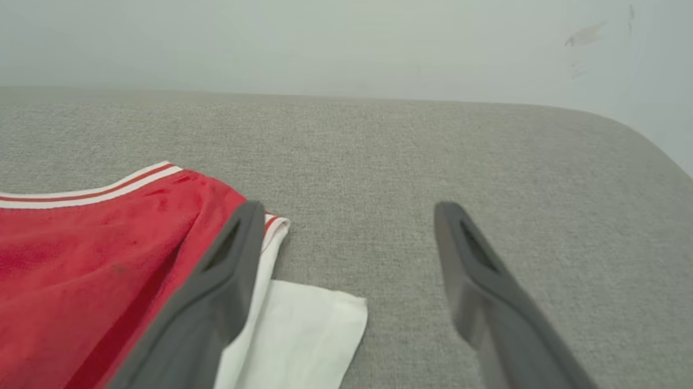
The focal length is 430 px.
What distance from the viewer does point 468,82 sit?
1.839 feet

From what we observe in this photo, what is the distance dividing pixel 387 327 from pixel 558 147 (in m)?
0.236

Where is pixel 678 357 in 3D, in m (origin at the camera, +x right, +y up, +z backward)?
(0.163, -0.080, -0.207)

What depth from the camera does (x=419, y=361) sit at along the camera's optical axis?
7.56 inches

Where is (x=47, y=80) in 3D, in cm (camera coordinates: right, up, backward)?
(-38.0, 14.6, -53.5)

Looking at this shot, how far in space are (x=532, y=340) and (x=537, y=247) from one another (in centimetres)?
20.0

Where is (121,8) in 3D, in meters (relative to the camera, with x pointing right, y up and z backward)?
(-0.260, 0.216, -0.487)

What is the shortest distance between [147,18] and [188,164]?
0.308 meters

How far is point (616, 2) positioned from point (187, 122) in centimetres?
50.5

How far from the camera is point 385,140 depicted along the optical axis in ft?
1.093

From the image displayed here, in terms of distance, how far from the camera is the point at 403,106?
0.399 m

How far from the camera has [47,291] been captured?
18.2 cm

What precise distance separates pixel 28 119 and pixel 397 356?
1.088ft

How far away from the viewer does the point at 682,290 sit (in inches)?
9.47

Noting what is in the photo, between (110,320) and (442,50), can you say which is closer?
(110,320)

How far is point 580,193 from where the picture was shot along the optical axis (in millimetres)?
299

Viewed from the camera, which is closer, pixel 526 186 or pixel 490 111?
pixel 526 186

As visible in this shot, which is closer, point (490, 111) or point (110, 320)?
point (110, 320)

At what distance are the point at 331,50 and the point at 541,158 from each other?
299 millimetres

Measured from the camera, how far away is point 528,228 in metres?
0.265

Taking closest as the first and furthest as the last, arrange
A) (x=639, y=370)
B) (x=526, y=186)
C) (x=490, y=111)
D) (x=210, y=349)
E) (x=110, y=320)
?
(x=210, y=349), (x=110, y=320), (x=639, y=370), (x=526, y=186), (x=490, y=111)

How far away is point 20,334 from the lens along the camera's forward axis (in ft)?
0.545

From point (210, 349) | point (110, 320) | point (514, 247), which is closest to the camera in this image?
point (210, 349)
